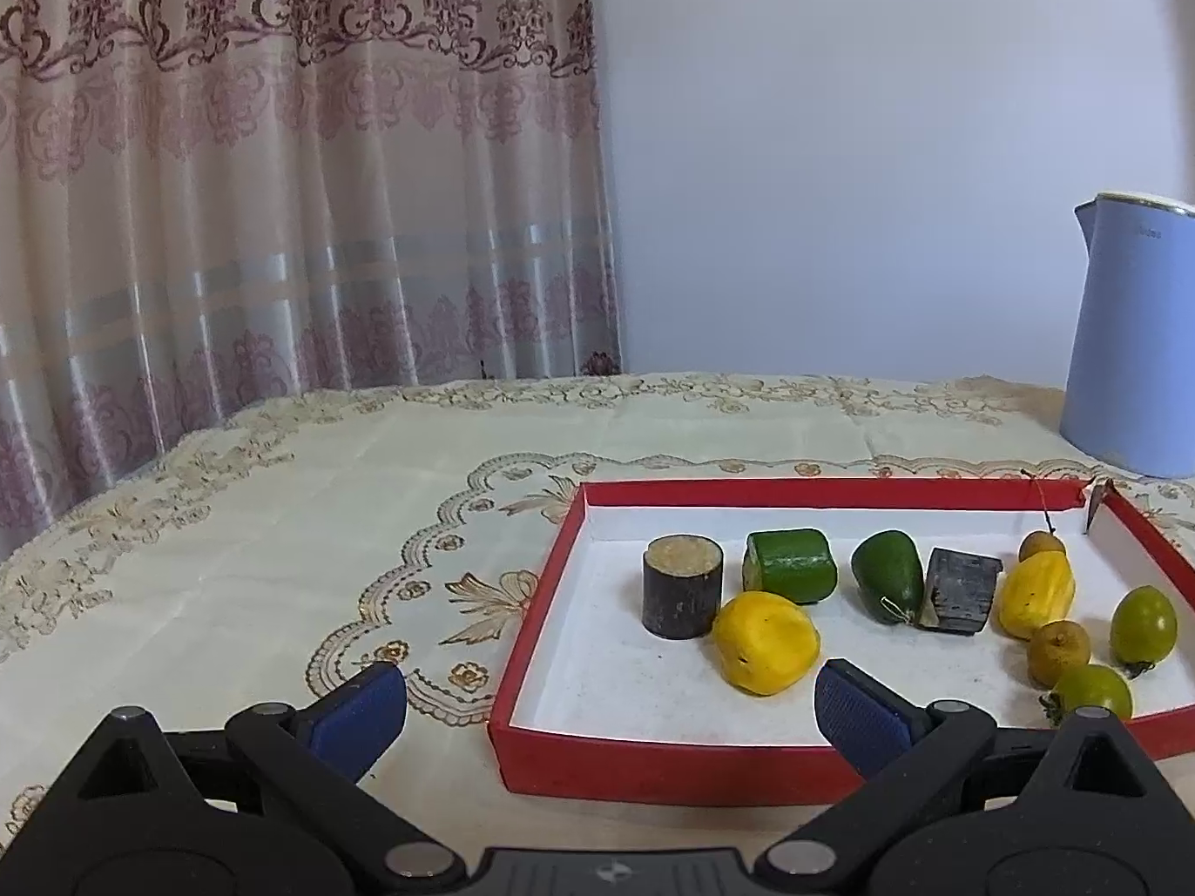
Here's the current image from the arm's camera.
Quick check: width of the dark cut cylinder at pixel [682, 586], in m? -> about 0.034 m
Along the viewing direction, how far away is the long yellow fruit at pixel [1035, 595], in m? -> about 0.253 m
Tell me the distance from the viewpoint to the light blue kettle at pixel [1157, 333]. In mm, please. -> about 378 mm
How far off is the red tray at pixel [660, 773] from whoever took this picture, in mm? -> about 192 mm
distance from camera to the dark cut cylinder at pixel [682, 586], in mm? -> about 268 mm
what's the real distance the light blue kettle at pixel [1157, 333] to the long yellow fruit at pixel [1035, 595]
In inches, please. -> about 13.1 in
